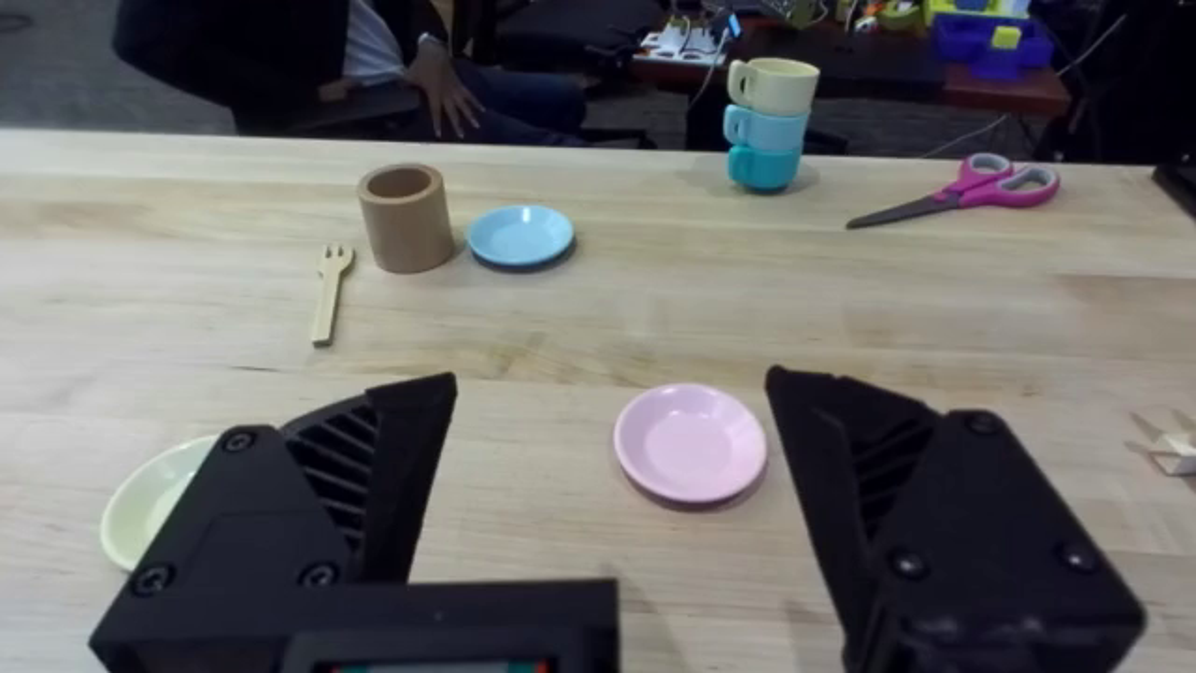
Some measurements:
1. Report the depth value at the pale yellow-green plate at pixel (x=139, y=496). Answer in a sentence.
The pale yellow-green plate at pixel (x=139, y=496) is at a depth of 33.4 centimetres.
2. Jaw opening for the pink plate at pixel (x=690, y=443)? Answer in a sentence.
The estimated width of the pink plate at pixel (x=690, y=443) is 8.0 centimetres.
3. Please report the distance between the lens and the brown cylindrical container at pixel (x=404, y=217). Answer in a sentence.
Relative to the camera, the brown cylindrical container at pixel (x=404, y=217) sits at a depth of 46.1 centimetres.
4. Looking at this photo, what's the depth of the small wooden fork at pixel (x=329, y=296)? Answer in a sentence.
The camera sees the small wooden fork at pixel (x=329, y=296) at a depth of 46.7 centimetres.
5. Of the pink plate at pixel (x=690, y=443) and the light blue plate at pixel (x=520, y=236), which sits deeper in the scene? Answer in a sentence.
Of the pink plate at pixel (x=690, y=443) and the light blue plate at pixel (x=520, y=236), the one with the larger depth is the light blue plate.
